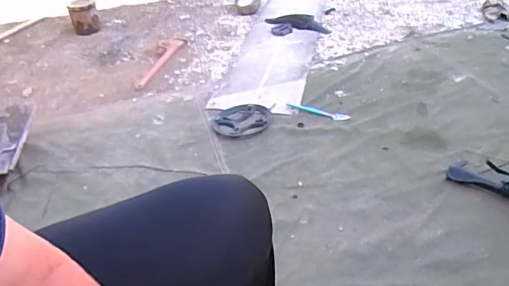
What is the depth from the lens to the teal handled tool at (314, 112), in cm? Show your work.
Edge pixels: (286, 104), (349, 119)
Actual size parallel to the image plane ≈ 19.7 cm
Size in the image = √((349 − 286)² + (119 − 104)²) = 65 px
Focal length ≈ 450 px
Depth = focal length × actual size / size in the image = 450 × 19.7 / 65 = 136.4 cm
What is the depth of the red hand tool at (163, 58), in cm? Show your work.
Edge pixels: (182, 38), (134, 88)
Actual size parallel to the image plane ≈ 27.5 cm
Size in the image = √((182 − 134)² + (88 − 38)²) = 69 px
Depth = focal length × actual size / size in the image = 450 × 27.5 / 69 = 179.3 cm
